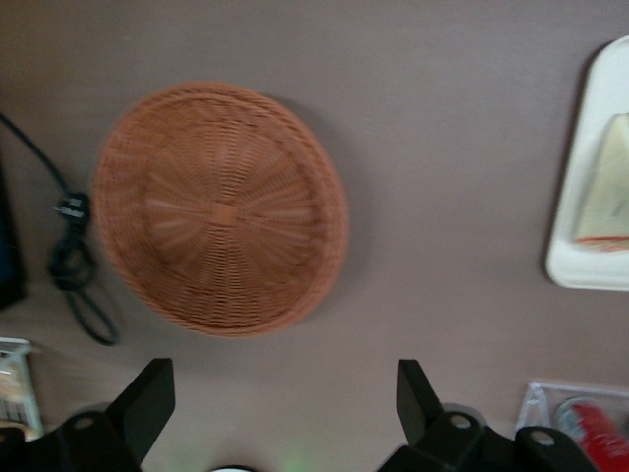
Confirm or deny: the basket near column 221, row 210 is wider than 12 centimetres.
yes
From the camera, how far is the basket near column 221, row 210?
about 46.3 centimetres
